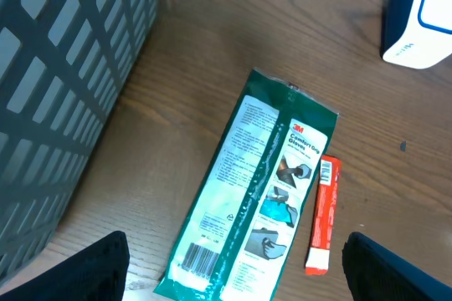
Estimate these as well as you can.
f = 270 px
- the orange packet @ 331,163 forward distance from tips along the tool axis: 25.8 centimetres.
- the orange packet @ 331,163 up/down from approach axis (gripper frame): Down by 10.8 centimetres.
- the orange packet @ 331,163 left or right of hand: Right.
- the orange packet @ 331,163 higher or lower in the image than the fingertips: Higher.
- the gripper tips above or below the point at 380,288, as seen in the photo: Above.
